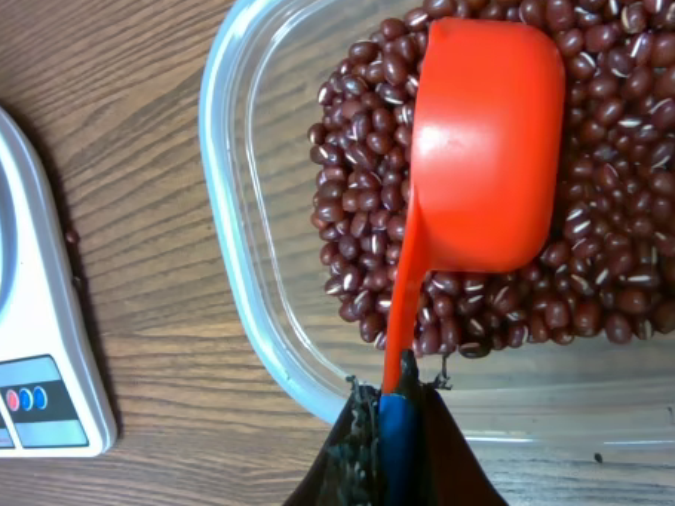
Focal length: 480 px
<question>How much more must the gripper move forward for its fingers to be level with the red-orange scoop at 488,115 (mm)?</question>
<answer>28</answer>
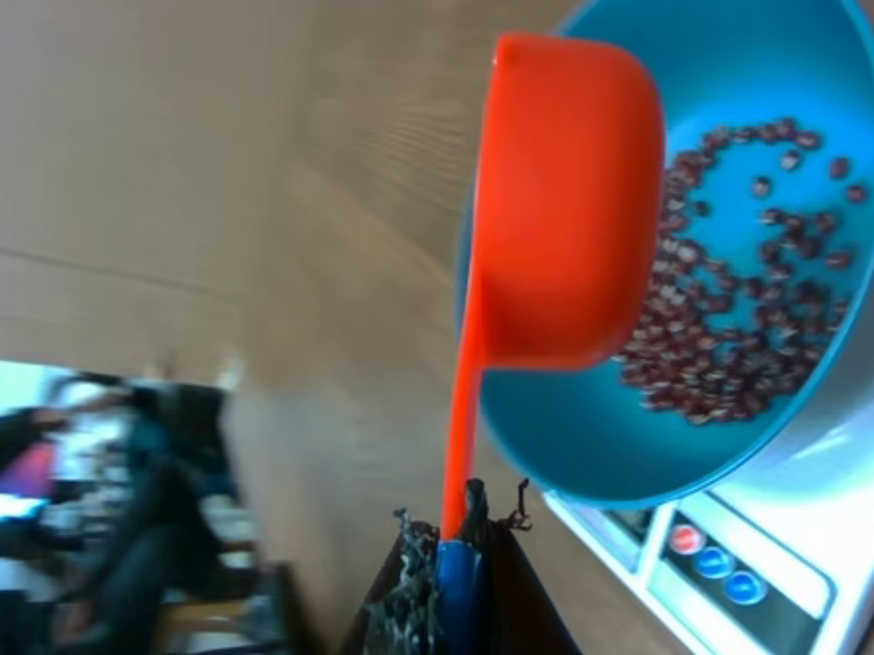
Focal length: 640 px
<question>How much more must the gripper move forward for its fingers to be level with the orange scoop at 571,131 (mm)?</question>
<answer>31</answer>
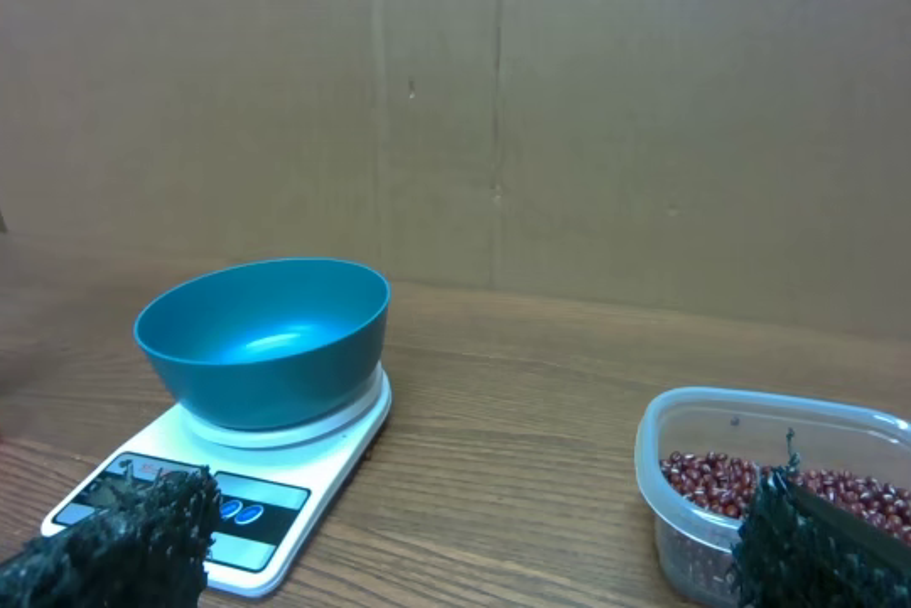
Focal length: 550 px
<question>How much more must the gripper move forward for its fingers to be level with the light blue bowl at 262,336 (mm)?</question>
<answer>322</answer>
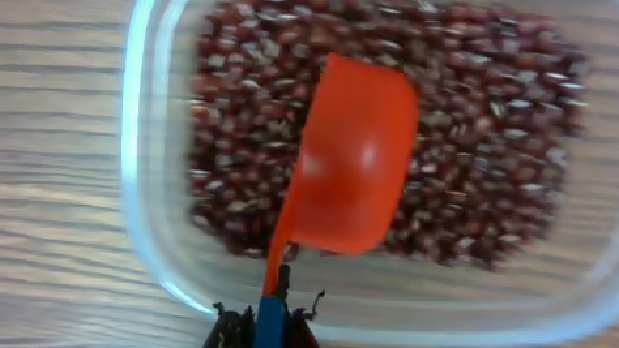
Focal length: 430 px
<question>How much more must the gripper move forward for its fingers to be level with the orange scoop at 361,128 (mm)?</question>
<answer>38</answer>
